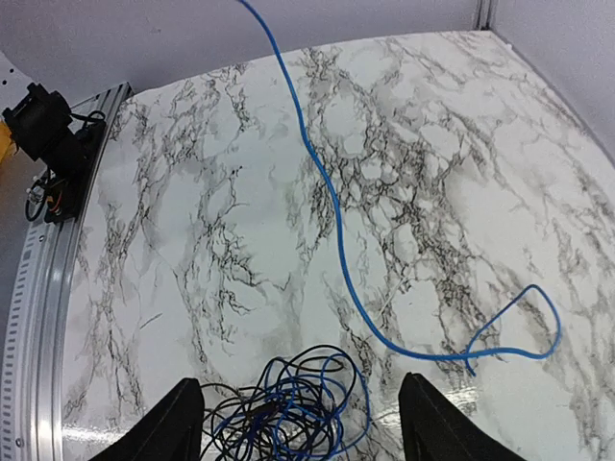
forward distance from the gripper tips along the gripper's axis to the metal rail @ (43, 279):
21.3 centimetres
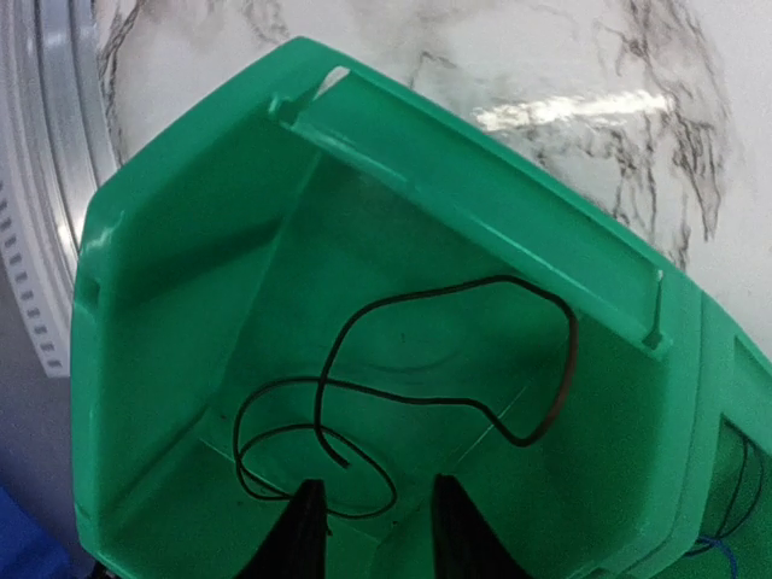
forward distance from the gripper tips along the gripper's axis to the green bin @ (181, 302):
2.6 centimetres
